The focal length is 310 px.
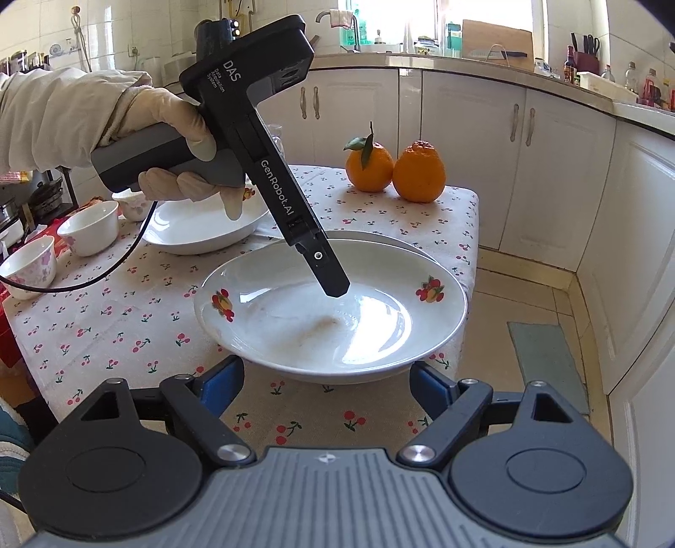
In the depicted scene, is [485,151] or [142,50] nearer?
[485,151]

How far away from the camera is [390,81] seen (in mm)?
964

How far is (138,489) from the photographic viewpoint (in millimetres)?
41

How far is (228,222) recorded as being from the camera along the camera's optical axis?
41.2cm

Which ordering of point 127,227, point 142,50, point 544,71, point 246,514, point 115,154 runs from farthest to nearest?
point 142,50 > point 544,71 > point 127,227 > point 115,154 > point 246,514

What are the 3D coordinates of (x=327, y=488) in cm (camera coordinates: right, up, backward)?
(0.0, -3.5, -4.7)

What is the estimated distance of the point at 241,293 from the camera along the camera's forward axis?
21.3 cm

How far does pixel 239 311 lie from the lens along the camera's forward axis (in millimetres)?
199

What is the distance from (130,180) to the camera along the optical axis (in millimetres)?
193

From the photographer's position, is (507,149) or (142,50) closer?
(507,149)

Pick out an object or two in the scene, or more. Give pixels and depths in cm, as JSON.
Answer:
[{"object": "lifted plate", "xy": [333, 312], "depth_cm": 21.2}]

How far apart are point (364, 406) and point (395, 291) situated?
0.084 m

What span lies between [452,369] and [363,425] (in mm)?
72

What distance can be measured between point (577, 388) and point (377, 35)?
72.08 inches

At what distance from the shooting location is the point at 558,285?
1.096m

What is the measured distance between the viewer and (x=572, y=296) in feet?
3.321

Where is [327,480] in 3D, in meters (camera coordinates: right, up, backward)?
(0.000, -0.034, -0.049)

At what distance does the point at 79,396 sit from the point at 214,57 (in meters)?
0.267
